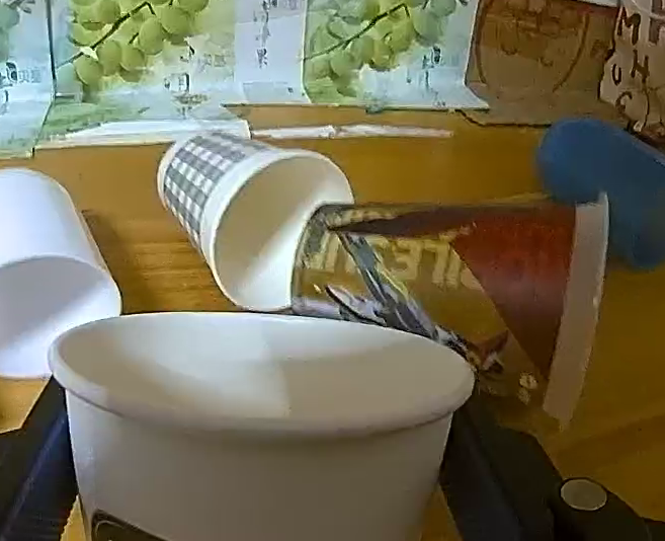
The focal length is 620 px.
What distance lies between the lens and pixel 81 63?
45.1cm

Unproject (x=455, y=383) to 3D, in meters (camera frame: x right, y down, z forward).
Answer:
(0.019, 0.017, 0.093)

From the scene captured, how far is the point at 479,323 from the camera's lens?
0.677 ft

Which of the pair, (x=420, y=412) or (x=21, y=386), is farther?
(x=21, y=386)

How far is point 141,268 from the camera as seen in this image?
0.293 metres

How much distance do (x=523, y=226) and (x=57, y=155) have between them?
30.7 cm

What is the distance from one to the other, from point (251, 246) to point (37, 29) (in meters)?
0.309

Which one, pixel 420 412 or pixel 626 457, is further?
pixel 626 457

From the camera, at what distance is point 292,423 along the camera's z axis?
0.070m

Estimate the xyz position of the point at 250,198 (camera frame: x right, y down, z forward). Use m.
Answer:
(-0.033, -0.029, 0.245)

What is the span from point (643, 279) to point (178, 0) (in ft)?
1.270

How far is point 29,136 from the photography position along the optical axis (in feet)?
1.304

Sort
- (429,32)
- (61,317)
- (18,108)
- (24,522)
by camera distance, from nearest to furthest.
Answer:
(24,522) → (61,317) → (18,108) → (429,32)

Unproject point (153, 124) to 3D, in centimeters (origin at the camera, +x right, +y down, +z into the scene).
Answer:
(-12.7, -10.4, 42.1)

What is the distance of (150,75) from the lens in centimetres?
47.4

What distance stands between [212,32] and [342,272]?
1.052 ft

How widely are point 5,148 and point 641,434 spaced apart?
16.24 inches

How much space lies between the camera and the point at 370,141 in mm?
443

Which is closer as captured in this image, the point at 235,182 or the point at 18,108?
the point at 235,182

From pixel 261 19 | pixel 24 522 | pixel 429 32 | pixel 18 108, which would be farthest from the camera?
pixel 429 32

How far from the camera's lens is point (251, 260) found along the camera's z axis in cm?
26.0

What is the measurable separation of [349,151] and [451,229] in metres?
0.219

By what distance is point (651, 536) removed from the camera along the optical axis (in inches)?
2.92
